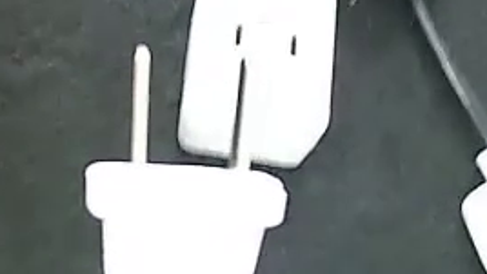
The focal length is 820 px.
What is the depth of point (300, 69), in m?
0.174
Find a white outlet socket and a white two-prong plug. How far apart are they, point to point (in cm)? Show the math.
White outlet socket: pixel (257, 35), depth ≈ 17.4 cm
White two-prong plug: pixel (182, 245), depth ≈ 11.2 cm
Offset across the image ≈ 4.6 cm
Depth offset = 17.4 - 11.2 = 6.2 cm
Distance = √(offset across the image² + depth offset²) = √(4.6² + 6.2²) = 7.7 cm
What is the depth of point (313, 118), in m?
0.172
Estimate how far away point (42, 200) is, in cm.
17.8
